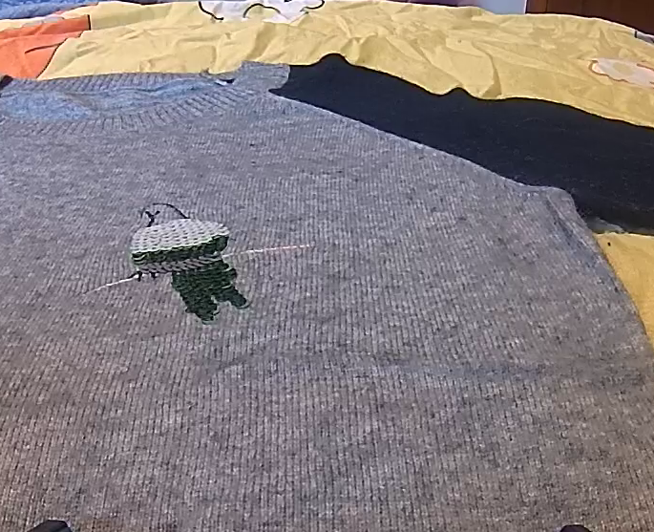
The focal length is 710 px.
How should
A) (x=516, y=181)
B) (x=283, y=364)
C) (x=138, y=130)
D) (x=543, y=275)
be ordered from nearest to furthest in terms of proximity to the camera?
(x=283, y=364)
(x=543, y=275)
(x=516, y=181)
(x=138, y=130)

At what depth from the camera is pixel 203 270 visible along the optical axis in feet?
0.766

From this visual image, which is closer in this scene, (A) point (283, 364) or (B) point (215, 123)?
(A) point (283, 364)

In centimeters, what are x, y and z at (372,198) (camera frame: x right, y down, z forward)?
(1.8, -2.7, 28.1)

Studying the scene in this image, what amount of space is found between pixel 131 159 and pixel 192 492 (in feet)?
0.657

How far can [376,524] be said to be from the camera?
146 mm

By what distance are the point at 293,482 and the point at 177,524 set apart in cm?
2.8

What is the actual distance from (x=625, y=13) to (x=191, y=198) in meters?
2.270

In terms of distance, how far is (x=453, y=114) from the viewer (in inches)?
14.15

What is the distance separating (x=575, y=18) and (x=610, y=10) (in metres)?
1.771

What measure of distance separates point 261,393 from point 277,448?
2.0cm

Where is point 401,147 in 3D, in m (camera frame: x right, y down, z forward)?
(0.034, -0.055, 0.326)

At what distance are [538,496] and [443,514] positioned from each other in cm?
2.4

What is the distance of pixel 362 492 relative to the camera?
0.504 ft

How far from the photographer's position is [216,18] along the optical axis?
1.840ft

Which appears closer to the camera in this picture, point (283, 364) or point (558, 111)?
point (283, 364)

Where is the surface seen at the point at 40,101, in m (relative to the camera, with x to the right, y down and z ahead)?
(-0.165, -0.100, 0.387)

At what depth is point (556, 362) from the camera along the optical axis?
19.5 cm

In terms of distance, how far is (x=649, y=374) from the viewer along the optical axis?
0.188 metres

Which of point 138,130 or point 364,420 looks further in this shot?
point 138,130

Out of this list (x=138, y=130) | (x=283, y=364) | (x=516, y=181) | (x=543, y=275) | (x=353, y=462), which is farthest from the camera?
(x=138, y=130)

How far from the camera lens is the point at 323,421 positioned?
0.173 meters

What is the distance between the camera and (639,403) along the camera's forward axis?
178 millimetres
